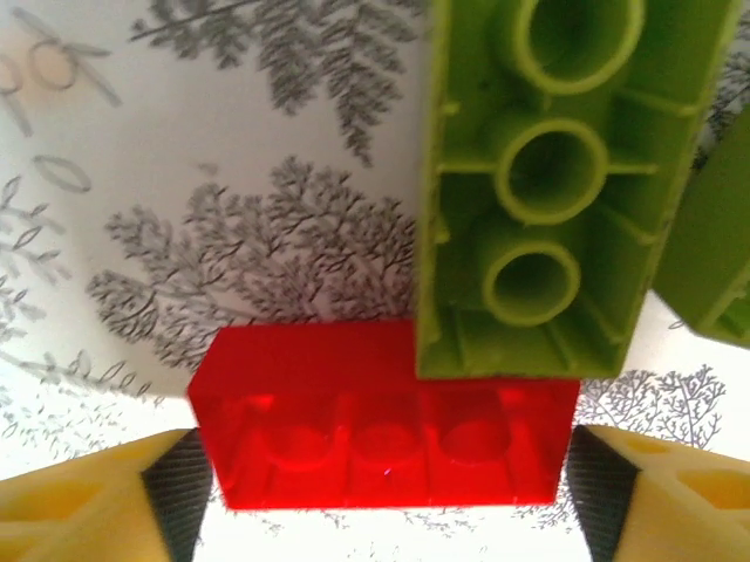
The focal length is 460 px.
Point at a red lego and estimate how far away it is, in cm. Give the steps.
Pixel: (316, 415)
Edge pixels: (197, 417), (573, 411)
Size in the image = sqrt((573 - 197)**2 + (417 - 411)**2) = 376 px
Real size ~ 6.3 cm
Depth = focal length * real size / size in the image = 460 * 6.3 / 376 = 7.7 cm
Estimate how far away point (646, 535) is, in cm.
6.8
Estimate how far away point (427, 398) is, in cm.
7.5
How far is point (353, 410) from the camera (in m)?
0.076
